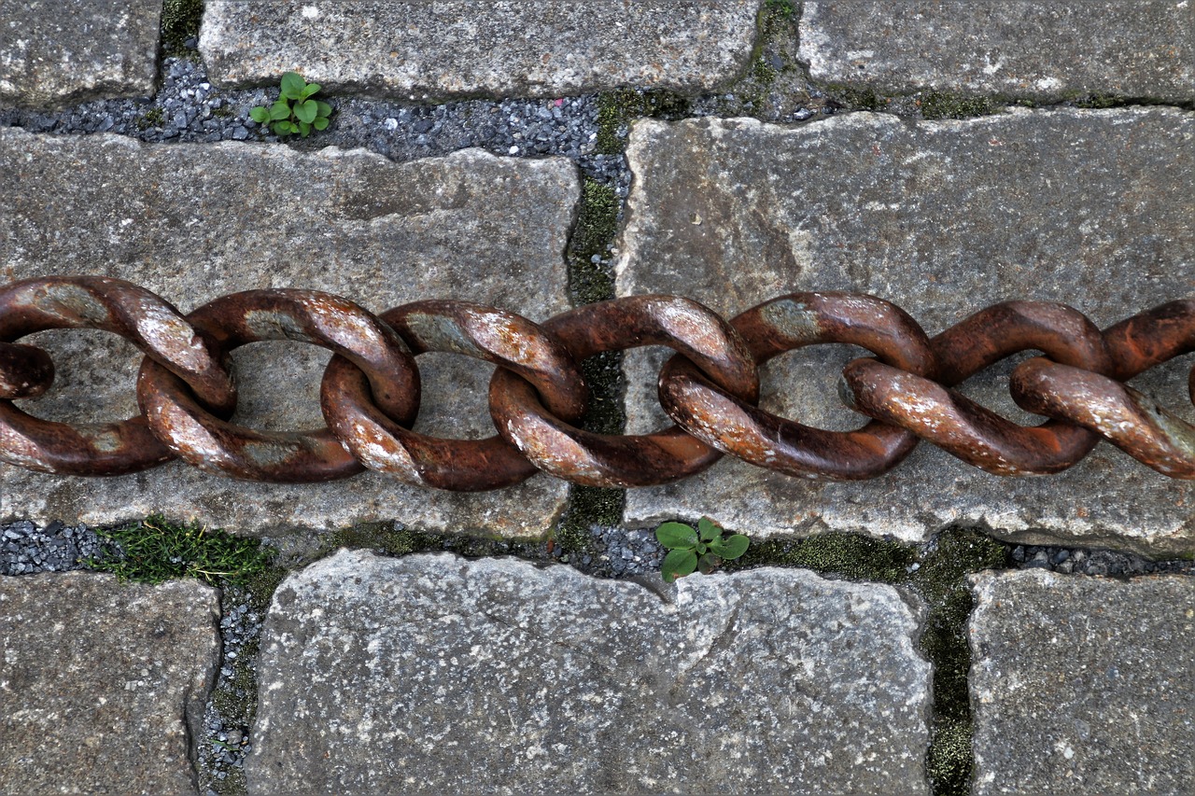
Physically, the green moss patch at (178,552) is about 0.103 m in length.
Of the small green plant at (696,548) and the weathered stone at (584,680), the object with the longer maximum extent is the weathered stone.
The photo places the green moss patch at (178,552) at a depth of 0.712 m.
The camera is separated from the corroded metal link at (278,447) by 0.666 m.
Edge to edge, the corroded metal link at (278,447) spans 0.103 m.
